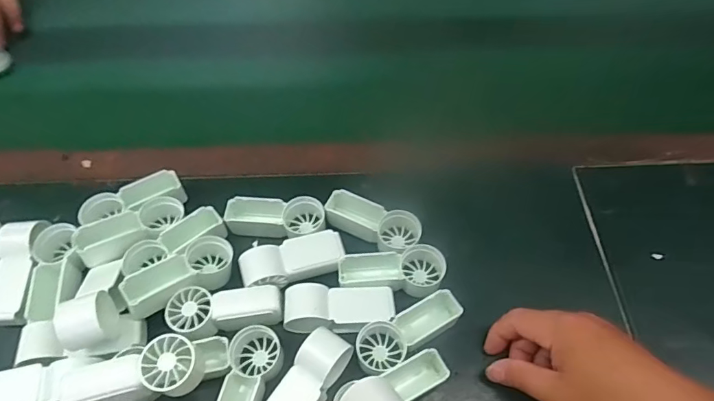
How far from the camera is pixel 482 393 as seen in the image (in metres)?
0.373

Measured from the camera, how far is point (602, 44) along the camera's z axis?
0.607 metres

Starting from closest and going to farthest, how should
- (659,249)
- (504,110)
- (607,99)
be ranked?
(659,249) < (607,99) < (504,110)

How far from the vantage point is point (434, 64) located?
692mm

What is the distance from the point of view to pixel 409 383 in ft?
1.218

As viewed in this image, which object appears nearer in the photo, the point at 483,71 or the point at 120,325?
the point at 120,325

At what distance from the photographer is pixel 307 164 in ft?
1.690

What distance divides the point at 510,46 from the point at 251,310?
531 millimetres

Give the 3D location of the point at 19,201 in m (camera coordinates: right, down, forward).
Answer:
(-0.359, 0.001, 0.483)

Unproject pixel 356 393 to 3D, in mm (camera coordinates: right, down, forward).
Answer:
(0, 117, 275)

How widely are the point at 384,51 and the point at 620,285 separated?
1.500ft

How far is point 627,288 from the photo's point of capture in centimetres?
42.0

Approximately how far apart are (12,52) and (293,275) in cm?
51.2

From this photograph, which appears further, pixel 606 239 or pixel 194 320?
pixel 606 239

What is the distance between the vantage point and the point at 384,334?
39.4 cm

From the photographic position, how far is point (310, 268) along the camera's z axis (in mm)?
406

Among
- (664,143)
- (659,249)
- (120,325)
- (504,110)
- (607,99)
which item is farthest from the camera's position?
(504,110)

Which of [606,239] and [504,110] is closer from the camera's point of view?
[606,239]

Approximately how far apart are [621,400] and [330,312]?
0.705 ft

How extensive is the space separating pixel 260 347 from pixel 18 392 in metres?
0.183

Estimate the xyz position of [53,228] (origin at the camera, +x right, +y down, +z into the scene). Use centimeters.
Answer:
(-28.3, 2.7, 42.4)

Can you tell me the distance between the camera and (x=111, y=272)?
0.390 metres

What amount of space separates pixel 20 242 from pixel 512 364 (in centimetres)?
43.6
